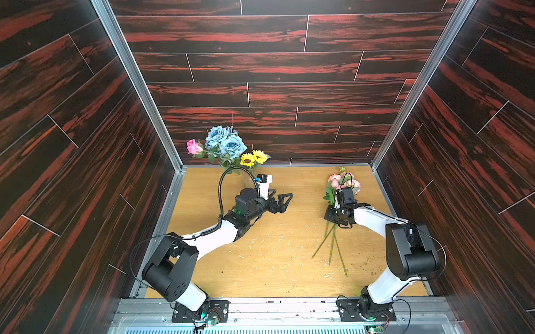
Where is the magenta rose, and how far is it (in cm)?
(193, 147), 74.4 cm
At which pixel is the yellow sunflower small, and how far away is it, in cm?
(260, 156), 96.2 cm
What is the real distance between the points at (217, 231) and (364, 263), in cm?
65.3
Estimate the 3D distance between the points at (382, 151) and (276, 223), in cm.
72.8
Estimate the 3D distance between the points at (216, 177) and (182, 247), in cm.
70.9
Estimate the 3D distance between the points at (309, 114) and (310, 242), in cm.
60.0
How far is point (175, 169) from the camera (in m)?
1.240
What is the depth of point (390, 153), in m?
1.107
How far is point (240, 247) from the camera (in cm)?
91.5
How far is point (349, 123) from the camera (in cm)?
103.2
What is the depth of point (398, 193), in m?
1.041
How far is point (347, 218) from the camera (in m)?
0.733
